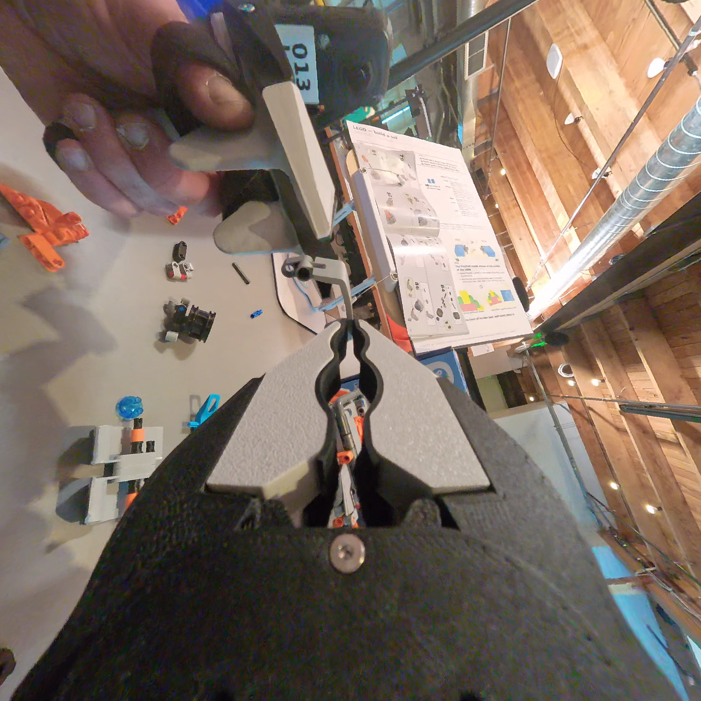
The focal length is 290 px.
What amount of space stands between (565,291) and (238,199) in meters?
5.60

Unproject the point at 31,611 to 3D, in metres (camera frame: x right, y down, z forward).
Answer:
(-0.152, 0.125, 0.140)

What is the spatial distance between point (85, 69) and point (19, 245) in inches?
4.31

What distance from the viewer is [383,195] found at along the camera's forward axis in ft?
1.61

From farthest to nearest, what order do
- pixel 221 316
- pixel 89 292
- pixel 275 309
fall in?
pixel 275 309 → pixel 221 316 → pixel 89 292

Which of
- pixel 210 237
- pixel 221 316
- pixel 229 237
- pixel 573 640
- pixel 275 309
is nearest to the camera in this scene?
pixel 573 640

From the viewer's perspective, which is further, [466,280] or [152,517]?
[466,280]

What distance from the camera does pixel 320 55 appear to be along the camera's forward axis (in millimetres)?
182

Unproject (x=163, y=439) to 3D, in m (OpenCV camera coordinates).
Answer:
(-0.143, 0.068, 0.224)

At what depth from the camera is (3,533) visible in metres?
0.14

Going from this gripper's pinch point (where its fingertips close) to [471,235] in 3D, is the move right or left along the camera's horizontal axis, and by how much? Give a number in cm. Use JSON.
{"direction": "right", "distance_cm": 23.3}

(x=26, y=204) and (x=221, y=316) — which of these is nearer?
(x=26, y=204)

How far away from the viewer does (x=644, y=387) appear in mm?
4261

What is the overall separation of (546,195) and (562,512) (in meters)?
6.22

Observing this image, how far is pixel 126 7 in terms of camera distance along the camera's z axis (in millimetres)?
122

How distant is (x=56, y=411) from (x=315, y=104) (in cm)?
25.8

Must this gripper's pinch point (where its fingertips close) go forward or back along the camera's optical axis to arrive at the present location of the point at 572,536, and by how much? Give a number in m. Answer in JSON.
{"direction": "back", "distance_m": 0.097}

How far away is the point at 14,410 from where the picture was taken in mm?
155

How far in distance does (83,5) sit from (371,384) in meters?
0.20

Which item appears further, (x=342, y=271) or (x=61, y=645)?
(x=342, y=271)

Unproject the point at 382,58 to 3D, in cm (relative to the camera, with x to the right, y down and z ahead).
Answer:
(2.0, -18.2, 18.4)

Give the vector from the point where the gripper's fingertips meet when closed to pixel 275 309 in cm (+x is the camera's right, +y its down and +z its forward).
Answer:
(-11.4, -4.8, 29.2)

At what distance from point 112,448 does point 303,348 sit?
0.17 meters

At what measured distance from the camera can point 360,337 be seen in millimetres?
121

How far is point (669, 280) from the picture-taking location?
324.8cm

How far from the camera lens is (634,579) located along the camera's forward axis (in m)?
4.94

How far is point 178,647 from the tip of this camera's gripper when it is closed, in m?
0.13
